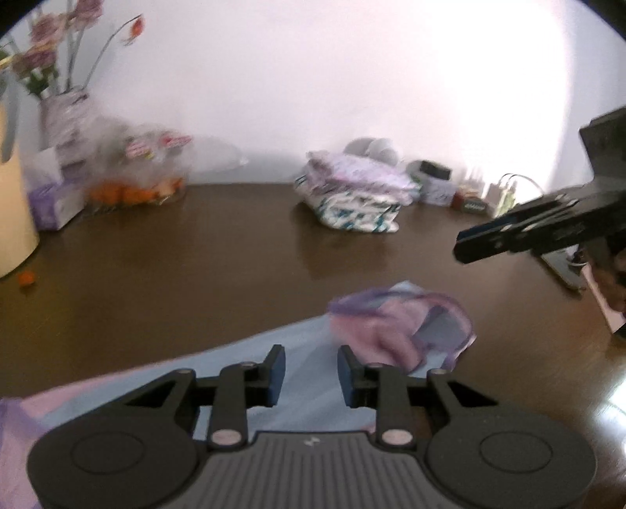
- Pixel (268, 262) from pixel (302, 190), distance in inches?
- 7.4 in
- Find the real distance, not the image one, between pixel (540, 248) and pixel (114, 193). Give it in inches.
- 22.7 in
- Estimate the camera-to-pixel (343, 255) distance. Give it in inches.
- 15.0 in
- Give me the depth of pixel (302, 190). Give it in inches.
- 18.6 in
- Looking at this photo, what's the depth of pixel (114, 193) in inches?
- 16.0 in
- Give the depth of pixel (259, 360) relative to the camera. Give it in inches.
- 8.6 in
